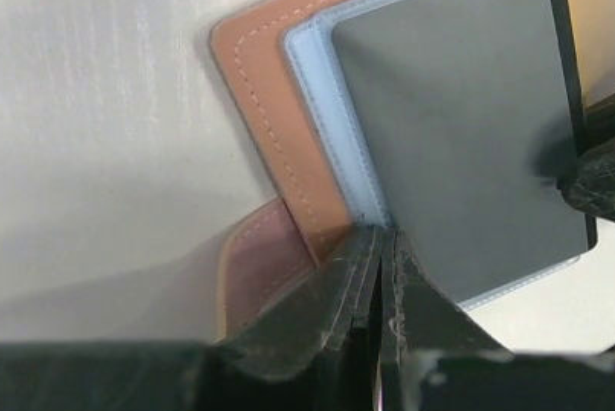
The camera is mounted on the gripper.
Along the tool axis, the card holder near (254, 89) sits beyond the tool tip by 1 centimeter.
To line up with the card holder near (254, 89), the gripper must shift left.
